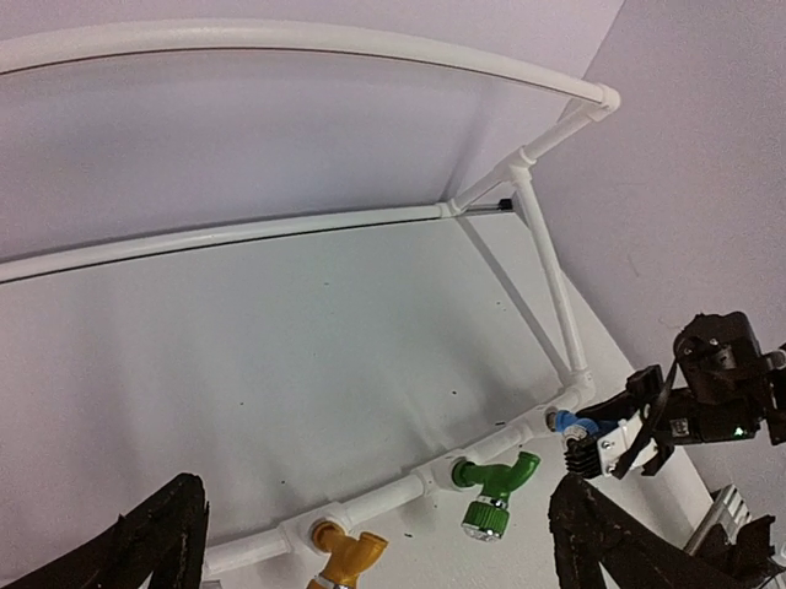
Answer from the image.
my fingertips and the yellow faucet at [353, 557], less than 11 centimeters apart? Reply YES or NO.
NO.

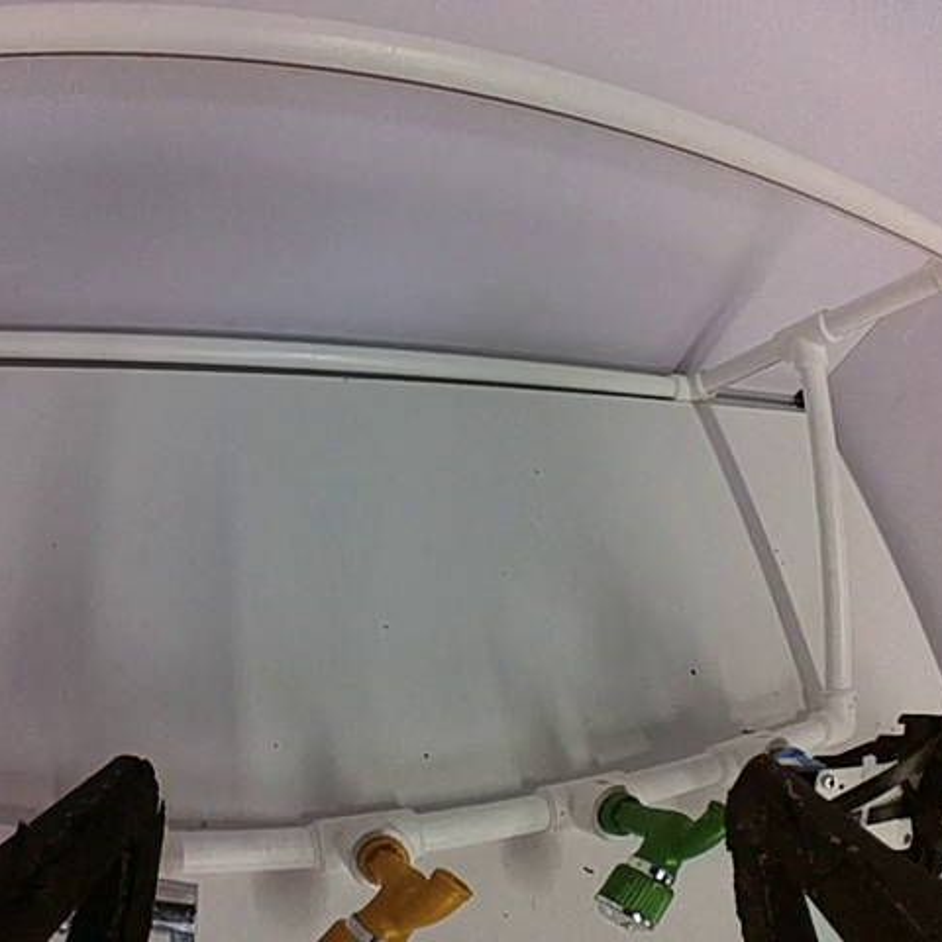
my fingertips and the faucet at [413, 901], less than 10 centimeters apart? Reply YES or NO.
NO.

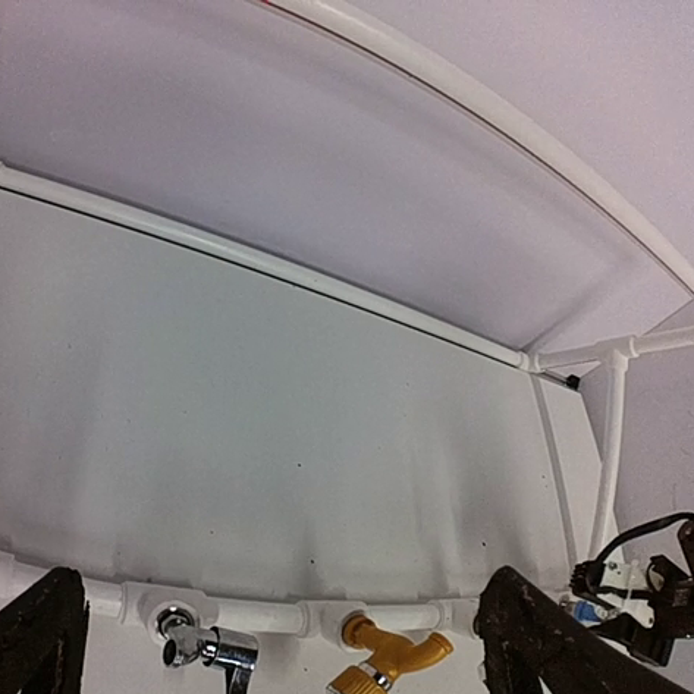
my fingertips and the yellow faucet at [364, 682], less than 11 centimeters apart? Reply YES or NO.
NO.

